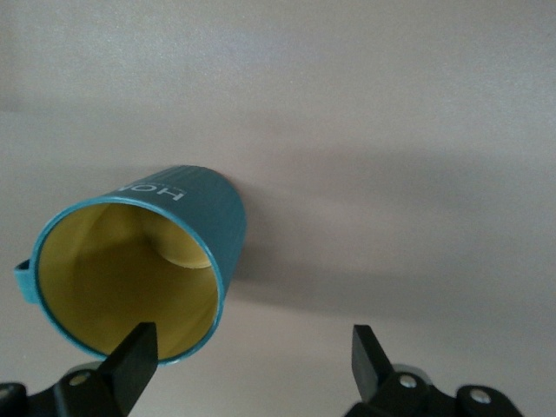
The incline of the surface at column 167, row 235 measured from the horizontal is 1°.
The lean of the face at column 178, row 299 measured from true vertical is 9°.
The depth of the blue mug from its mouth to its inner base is 3.8 inches.
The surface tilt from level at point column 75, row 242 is 87°.
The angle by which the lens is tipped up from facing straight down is 16°.
